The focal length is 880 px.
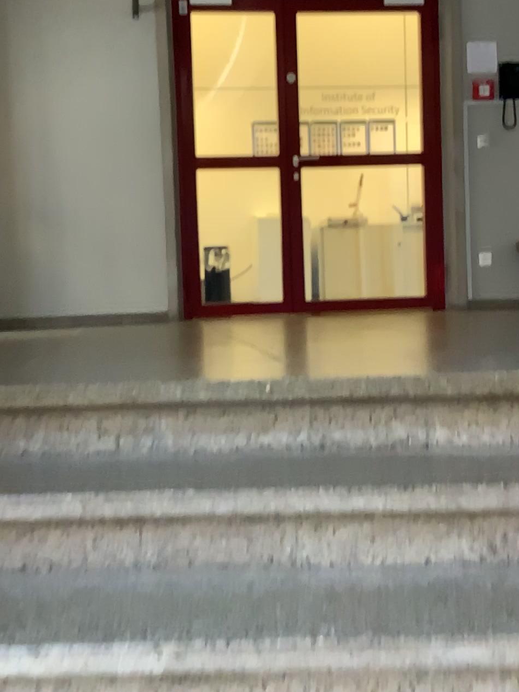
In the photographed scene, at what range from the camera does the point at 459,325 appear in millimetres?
2540

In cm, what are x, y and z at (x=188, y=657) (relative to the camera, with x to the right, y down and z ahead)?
(-12, 51, 146)

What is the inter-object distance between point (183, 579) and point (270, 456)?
404 mm

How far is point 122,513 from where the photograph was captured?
1.76 metres

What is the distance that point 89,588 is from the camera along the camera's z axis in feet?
5.30

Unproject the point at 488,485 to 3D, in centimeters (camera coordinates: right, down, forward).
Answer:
(46, 28, 178)

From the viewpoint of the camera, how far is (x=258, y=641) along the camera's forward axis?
1451 millimetres

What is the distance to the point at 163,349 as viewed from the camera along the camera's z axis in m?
2.73

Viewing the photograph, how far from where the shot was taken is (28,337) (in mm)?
2993

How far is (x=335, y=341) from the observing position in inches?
99.0

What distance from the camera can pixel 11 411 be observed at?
2079 millimetres

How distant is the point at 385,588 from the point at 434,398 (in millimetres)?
572

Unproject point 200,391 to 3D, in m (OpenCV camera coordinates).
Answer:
(-0.13, 0.10, 2.01)

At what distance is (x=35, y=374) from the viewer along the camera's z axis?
2229 millimetres
